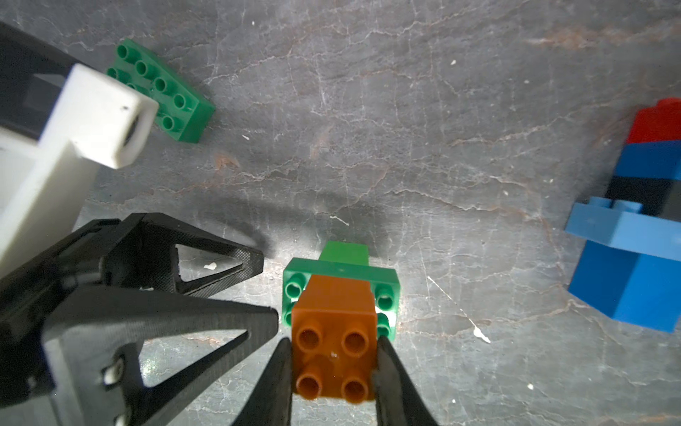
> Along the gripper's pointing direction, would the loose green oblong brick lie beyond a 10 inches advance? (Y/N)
N
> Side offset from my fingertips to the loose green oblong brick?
It's 4.6 inches left.
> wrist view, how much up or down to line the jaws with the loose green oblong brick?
Move 3.2 inches up.
